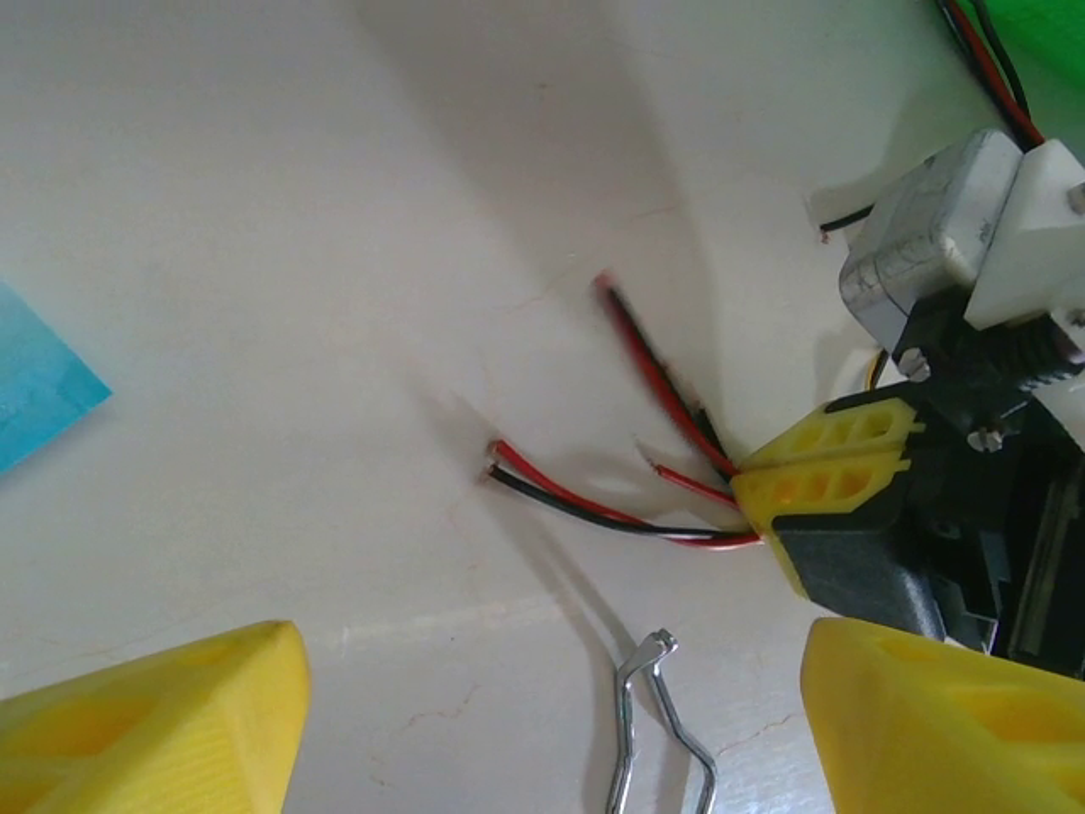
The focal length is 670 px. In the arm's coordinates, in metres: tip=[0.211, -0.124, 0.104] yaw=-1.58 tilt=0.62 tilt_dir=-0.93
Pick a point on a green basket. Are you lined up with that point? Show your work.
Green basket: pixel (1041, 34)
Going straight down, the gripper lands at: (379, 516)
Offset right in the image ≈ 0.253 m
Offset up in the image ≈ 0.158 m
Image right, in the arm's axes = (cos(yaw), sin(yaw)) = (cos(-1.58), sin(-1.58)) = (-0.009, -1.000)
Image up, in the arm's axes = (-sin(yaw), cos(yaw)) = (1.000, -0.009)
Move = offset right · image right + offset up · image up = 0.253 · (-0.009, -1.000) + 0.158 · (1.000, -0.009) = (0.156, -0.254) m
Target = tip + move = (0.211, -0.124) + (0.156, -0.254) = (0.367, -0.378) m
Distance to move = √(0.156² + (-0.254)²) = 0.298 m
Lined up (within 0.02 m)? 0.298 ≥ 0.02, so no
